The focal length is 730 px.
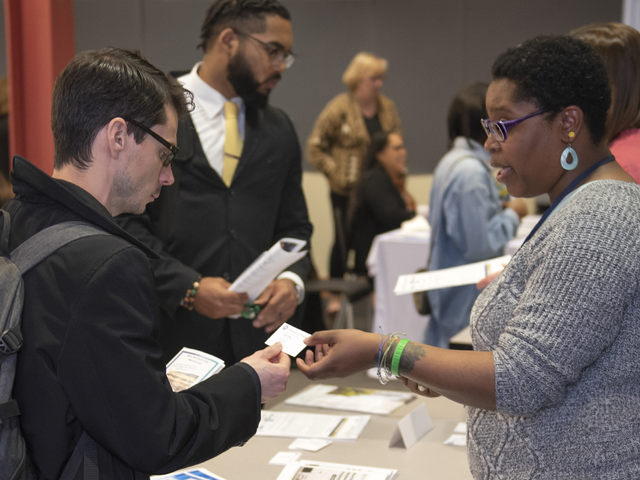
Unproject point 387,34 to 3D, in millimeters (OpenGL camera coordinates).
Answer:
(707, 2149, -7667)

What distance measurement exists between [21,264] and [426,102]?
275 inches

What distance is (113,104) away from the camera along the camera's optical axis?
1.16m

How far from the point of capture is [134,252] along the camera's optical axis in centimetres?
107

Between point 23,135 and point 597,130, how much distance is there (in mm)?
2052

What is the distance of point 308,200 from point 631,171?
5872mm

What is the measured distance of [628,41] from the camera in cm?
193

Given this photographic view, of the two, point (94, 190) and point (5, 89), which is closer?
point (94, 190)

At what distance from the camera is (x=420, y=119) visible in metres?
7.72

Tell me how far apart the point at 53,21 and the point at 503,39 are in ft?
19.4

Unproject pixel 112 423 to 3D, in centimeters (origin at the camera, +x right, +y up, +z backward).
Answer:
(-30, -26, -104)

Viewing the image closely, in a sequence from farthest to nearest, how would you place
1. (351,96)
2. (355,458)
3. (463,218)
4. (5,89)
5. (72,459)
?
(351,96) > (5,89) > (463,218) > (355,458) > (72,459)

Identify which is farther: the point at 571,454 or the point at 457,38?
the point at 457,38

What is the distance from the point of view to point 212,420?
116 cm

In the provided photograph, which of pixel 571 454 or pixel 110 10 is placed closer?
pixel 571 454

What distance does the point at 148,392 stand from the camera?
1.05 m

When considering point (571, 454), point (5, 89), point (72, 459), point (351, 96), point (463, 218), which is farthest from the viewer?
point (351, 96)

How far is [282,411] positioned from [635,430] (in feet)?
3.83

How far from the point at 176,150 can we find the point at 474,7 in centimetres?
692

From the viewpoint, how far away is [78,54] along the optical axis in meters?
1.20

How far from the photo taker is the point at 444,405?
2.31 meters

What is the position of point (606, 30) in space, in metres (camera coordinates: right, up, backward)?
(0.76, 0.55, -1.97)

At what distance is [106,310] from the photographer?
1021 mm
